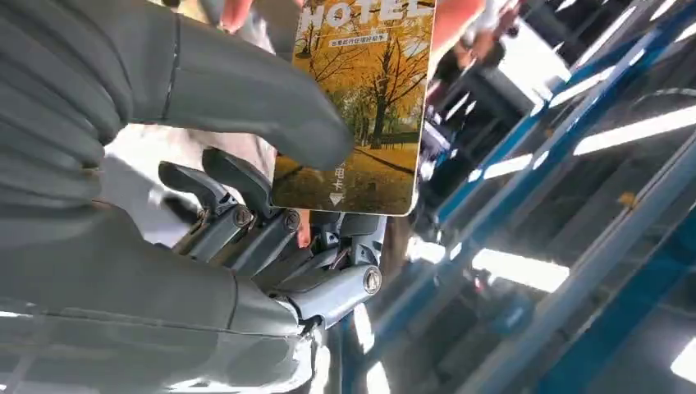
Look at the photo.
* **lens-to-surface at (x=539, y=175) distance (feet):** 13.4
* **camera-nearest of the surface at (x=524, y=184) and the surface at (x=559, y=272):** surface at (x=559, y=272)
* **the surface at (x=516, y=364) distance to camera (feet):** 7.2
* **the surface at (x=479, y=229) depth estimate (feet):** 13.2
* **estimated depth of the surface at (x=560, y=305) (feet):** 7.2
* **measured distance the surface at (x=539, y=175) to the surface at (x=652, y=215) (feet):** 6.5
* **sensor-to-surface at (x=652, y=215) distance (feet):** 7.1
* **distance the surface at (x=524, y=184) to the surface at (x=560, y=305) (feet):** 7.1
